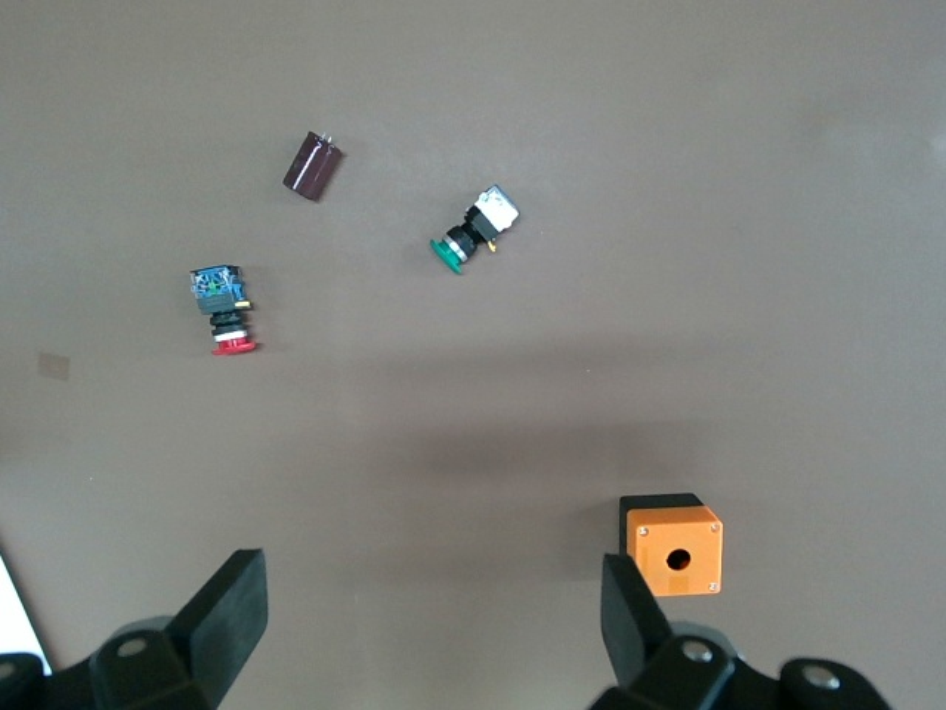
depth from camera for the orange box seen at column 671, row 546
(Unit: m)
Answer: Roughly 0.510 meters.
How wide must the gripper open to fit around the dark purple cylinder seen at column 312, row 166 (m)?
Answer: Roughly 0.034 meters.
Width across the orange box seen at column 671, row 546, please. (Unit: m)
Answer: Roughly 0.085 meters.
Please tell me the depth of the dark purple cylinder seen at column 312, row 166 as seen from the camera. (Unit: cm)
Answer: Roughly 48.9 centimeters.
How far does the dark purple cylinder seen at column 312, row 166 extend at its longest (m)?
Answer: Roughly 0.053 meters.
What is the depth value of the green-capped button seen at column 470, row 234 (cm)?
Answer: Roughly 49.6 centimeters.
